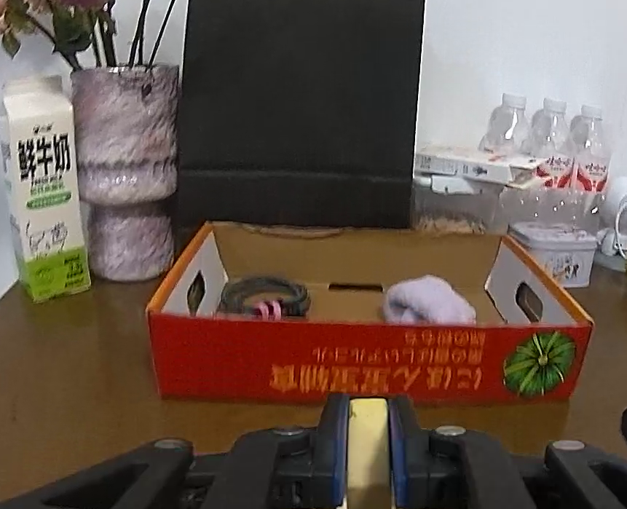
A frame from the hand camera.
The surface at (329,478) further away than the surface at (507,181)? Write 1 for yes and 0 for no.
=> 0
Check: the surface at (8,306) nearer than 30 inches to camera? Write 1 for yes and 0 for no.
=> 1
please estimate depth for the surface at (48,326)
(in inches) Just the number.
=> 19.2
